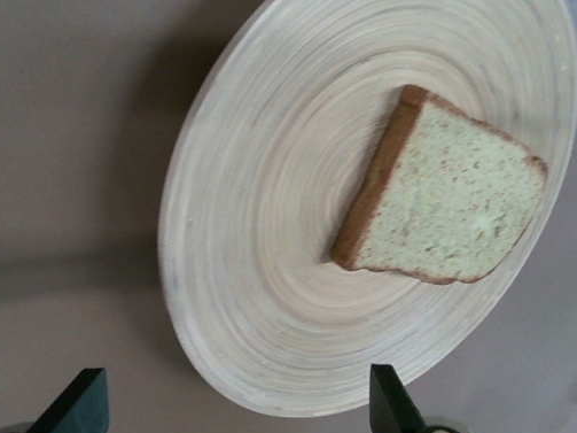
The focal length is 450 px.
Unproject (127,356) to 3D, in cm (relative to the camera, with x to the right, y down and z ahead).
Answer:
(-9.3, 8.1, 25.3)

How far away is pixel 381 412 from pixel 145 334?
16.2cm

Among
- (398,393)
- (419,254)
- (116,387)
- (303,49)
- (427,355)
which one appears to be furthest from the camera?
(427,355)

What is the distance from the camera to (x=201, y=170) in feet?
0.630

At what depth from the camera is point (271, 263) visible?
264mm

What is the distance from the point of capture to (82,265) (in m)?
0.215

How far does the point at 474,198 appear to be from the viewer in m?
0.302

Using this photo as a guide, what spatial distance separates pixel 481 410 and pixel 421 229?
1.234ft

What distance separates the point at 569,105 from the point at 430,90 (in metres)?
0.112

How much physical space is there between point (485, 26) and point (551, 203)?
0.159m

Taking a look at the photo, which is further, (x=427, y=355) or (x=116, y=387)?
(x=427, y=355)

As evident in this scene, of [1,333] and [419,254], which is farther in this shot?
[419,254]

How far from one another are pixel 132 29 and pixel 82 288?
0.127 meters

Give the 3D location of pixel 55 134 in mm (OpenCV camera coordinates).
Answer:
(-100, -35, 184)

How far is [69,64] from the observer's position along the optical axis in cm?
17.6

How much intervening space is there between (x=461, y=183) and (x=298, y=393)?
0.173 meters

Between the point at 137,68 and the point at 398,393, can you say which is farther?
the point at 137,68

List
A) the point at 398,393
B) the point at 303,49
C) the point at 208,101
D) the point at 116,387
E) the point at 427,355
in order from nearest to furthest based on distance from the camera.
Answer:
the point at 398,393
the point at 208,101
the point at 303,49
the point at 116,387
the point at 427,355

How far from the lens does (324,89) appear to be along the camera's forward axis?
0.230m

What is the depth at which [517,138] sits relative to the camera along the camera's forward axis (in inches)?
12.64

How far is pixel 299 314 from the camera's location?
291 mm

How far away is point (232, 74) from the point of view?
0.580 ft

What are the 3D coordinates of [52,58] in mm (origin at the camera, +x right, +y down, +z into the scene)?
(-95, -64, 172)
